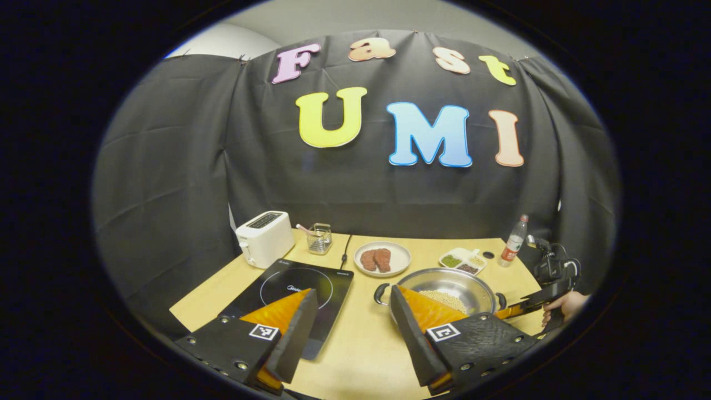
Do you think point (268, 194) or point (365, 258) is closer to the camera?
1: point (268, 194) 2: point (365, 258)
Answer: 2
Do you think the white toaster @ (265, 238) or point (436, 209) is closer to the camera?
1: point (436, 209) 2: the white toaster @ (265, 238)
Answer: 2
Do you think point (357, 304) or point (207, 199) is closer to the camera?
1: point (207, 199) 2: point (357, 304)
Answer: 2
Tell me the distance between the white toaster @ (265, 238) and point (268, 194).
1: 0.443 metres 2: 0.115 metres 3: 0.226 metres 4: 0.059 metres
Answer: 1
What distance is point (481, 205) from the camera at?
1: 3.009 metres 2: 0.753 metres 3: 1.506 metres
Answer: 2
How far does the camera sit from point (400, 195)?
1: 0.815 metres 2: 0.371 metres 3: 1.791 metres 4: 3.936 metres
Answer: 1
